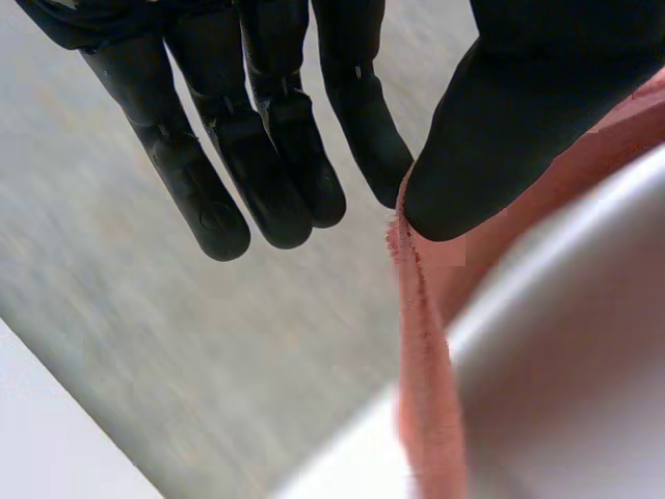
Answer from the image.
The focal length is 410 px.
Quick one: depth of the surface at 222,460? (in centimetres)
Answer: Approximately 53.7 cm.
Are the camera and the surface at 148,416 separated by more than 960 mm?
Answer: Nope.
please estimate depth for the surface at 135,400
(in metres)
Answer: Approximately 0.528 m.
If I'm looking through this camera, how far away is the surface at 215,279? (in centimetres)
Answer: Approximately 54.6 cm.
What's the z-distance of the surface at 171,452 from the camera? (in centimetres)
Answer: Approximately 53.1 cm.
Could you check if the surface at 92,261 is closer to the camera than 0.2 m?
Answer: Nope.
